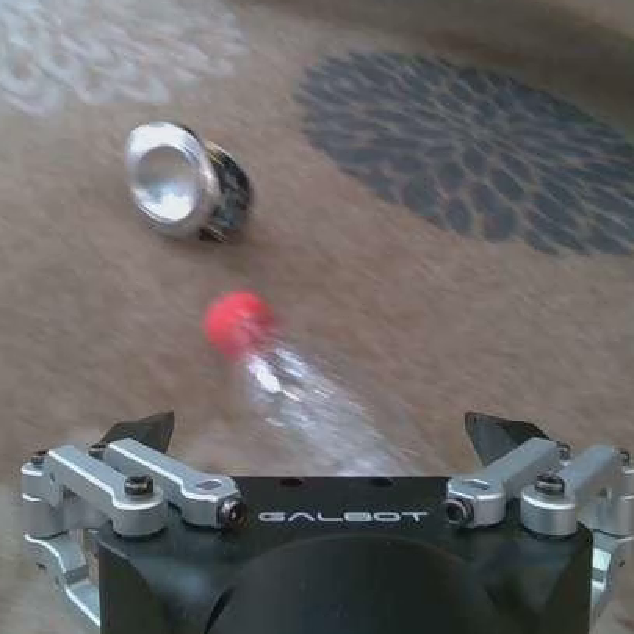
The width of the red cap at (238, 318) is 31 mm.
